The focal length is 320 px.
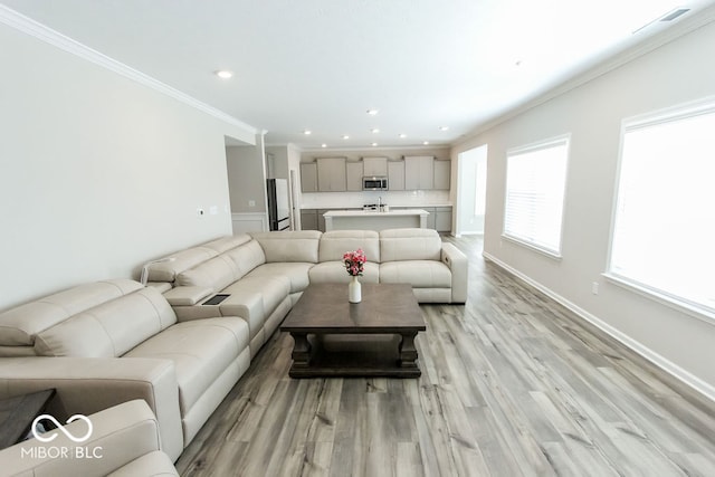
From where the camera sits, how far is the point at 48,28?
2098 millimetres

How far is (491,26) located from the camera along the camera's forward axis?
217 cm

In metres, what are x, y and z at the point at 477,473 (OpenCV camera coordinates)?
(0.62, 1.21, 1.64)

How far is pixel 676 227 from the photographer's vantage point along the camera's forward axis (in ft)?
7.82

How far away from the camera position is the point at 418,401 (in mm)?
2195

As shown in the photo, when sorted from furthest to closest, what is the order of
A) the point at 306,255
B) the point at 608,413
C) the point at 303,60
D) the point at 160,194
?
the point at 306,255 > the point at 160,194 > the point at 303,60 > the point at 608,413

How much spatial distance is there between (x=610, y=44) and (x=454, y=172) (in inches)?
243

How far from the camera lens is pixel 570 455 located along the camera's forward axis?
173cm

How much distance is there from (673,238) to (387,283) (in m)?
2.51

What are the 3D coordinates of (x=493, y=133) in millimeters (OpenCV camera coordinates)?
(2495, -1930, 5816)

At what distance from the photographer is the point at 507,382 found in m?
2.37

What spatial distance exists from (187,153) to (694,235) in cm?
483

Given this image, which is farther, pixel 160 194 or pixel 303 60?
pixel 160 194

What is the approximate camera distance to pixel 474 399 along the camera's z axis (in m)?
2.20

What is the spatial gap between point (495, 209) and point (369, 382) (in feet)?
14.4

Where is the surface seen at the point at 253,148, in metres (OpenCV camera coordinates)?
(-2.04, -1.77, 6.18)

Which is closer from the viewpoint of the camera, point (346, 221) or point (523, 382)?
point (523, 382)

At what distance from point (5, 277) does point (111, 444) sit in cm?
152

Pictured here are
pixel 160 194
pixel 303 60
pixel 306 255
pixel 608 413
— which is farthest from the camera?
pixel 306 255

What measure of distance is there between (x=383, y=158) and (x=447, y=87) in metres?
5.44

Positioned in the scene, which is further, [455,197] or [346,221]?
[455,197]

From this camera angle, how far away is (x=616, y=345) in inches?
111

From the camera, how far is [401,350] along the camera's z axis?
251 cm
